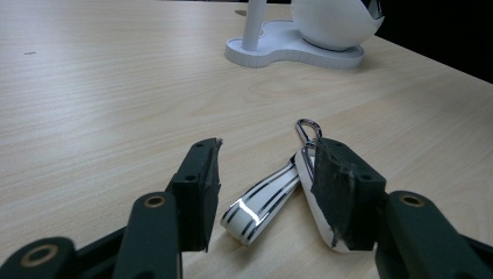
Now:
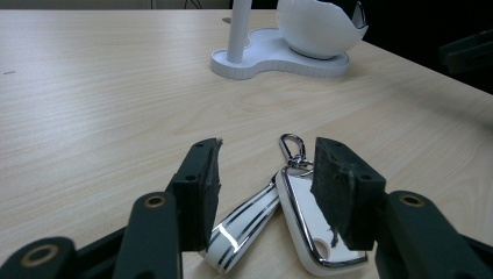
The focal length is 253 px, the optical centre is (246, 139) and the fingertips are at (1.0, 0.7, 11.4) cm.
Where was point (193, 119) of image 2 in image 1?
[210, 102]
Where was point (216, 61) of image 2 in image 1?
[231, 48]
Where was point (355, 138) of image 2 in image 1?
[371, 127]
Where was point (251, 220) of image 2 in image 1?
[271, 197]
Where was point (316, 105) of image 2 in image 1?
[332, 93]
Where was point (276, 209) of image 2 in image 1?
[295, 188]
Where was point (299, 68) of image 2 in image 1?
[313, 58]
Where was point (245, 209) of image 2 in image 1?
[264, 187]
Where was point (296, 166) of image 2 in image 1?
[314, 148]
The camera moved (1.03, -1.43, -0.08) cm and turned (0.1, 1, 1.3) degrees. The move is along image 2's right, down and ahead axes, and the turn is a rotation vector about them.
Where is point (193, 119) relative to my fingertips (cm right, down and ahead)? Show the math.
Same point in image 1: (210, 102)
Lens distortion: small
Corrected for the turn = (210, 102) rotated by (-0.1, -1, -1.3) degrees = (205, 103)
Parallax in y = 103 - 119 = -16 px
Pixels from centre = 103 - 139 = -36 px
Depth = (focal length * move down - pixels from centre * move ahead) / parallax = (253 * (-1.43) - (-36) * (-0.08)) / (-16) = (-361.79 - 2.88) / (-16) = -364.67 / (-16) = 22.8 cm
Right of the camera = (x - centre x) * depth / focal length = (193 - 246) * 22.8 / 253 = -4.8 cm
Down from the camera = (y - centre y) * depth / focal length = (119 - 139) * 22.8 / 253 = -1.8 cm
Offset = (right, down, depth) - fingertips = (-4.8, -1.8, 22.8) - (1.0, 0.7, 11.4) = (-5.8, -2.5, 11.4) cm
Between the fingers? no
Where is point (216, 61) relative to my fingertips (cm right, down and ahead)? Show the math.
Same point in image 1: (231, 48)
Lens distortion: small
Corrected for the turn = (231, 48) rotated by (-0.1, -1, -1.3) degrees = (225, 49)
Parallax in y = 49 - 61 = -12 px
Pixels from centre = 49 - 139 = -90 px
Depth = (focal length * move down - pixels from centre * move ahead) / parallax = (253 * (-1.43) - (-90) * (-0.08)) / (-12) = (-361.79 - 7.2) / (-12) = -368.99 / (-12) = 30.7 cm
Right of the camera = (x - centre x) * depth / focal length = (216 - 246) * 30.7 / 253 = -3.6 cm
Down from the camera = (y - centre y) * depth / focal length = (61 - 139) * 30.7 / 253 = -9.5 cm
Offset = (right, down, depth) - fingertips = (-3.6, -9.5, 30.7) - (1.0, 0.7, 11.4) = (-4.6, -10.2, 19.3) cm
Between the fingers? no
